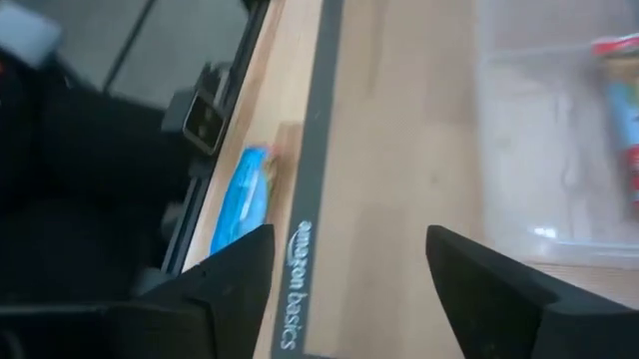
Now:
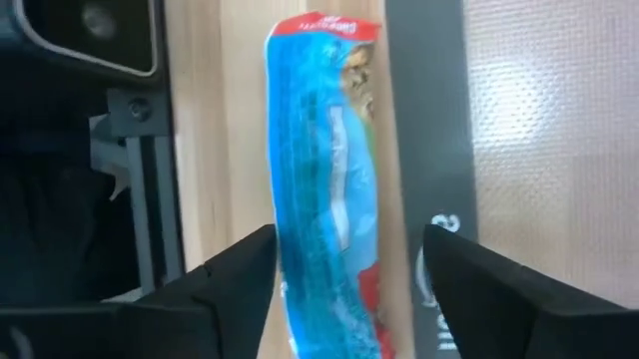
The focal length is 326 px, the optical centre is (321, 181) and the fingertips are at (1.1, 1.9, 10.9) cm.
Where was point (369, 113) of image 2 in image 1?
[270, 180]
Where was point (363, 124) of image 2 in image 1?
[267, 183]
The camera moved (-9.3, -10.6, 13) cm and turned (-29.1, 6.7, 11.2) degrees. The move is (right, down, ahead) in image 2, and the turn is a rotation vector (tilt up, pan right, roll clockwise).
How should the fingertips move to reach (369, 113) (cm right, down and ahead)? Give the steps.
Same point in image 1: (270, 180)
Lens distortion: small
With the camera's turn undone = (270, 180) rotated by (29.1, -6.7, -11.2) degrees = (202, 13)
Shift in x = 202 − 369 = -167 px
Pixels from centre = 202 − 321 = -119 px
Depth = (focal length × move right − pixels from centre × move ahead) / shift = (326 × (-9.3) − (-119) × 13) / (-167) = (-3031.8 − (-1547)) / (-167) = -1484.8 / (-167) = 8.9 cm
Right of the camera = (x − centre x) × depth / focal length = (369 − 321) × 8.9 / 326 = 1.3 cm
Down from the camera = (y − centre y) × depth / focal length = (113 − 181) × 8.9 / 326 = -1.9 cm
From the fingertips = (right, down, depth) − fingertips = (1.3, -1.9, 8.9) − (1.1, 1.9, 10.9) = (0.2, -3.8, -2.0) cm
Between the fingers? no
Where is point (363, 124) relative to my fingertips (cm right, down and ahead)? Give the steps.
Same point in image 1: (267, 183)
Lens distortion: small
With the camera's turn undone = (267, 183) rotated by (29.1, -6.7, -11.2) degrees = (200, 18)
Shift in x = 200 − 363 = -163 px
Pixels from centre = 200 − 321 = -121 px
Depth = (focal length × move right − pixels from centre × move ahead) / shift = (326 × (-9.3) − (-121) × 13) / (-163) = (-3031.8 − (-1573)) / (-163) = -1458.8 / (-163) = 8.9 cm
Right of the camera = (x − centre x) × depth / focal length = (363 − 321) × 8.9 / 326 = 1.1 cm
Down from the camera = (y − centre y) × depth / focal length = (124 − 181) × 8.9 / 326 = -1.6 cm
From the fingertips = (right, down, depth) − fingertips = (1.1, -1.6, 8.9) − (1.1, 1.9, 10.9) = (0.0, -3.5, -2.0) cm
Between the fingers? no
